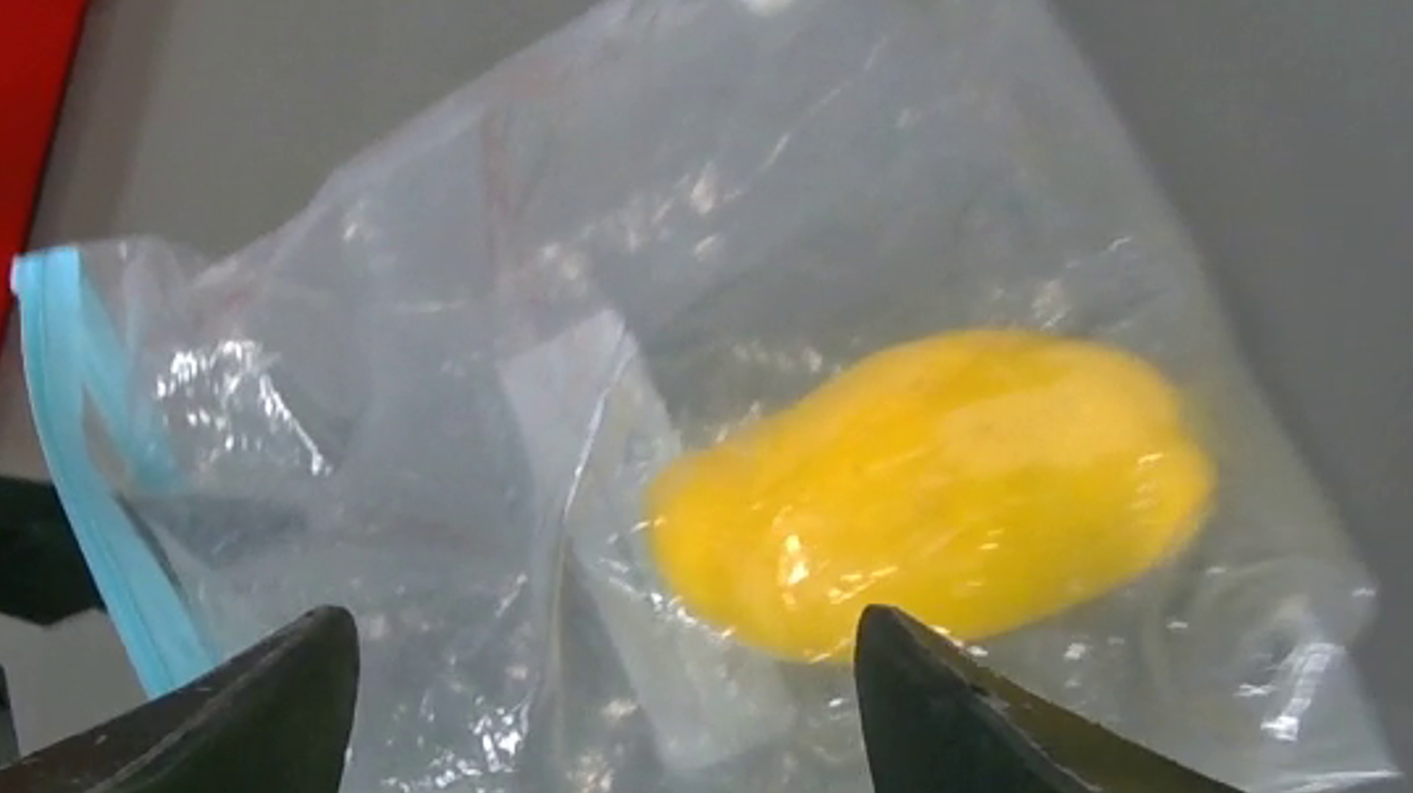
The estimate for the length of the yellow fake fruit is 0.120 metres.
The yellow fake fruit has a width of 0.070 metres.
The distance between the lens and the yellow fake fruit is 0.220 metres.
